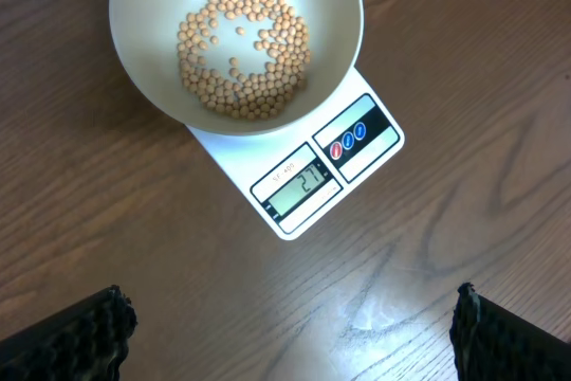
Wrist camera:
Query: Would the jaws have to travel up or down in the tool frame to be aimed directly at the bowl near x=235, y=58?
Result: Up
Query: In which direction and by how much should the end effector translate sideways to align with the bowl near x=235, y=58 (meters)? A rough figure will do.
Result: Left 0.05 m
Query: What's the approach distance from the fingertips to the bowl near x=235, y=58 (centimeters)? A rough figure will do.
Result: 23 cm
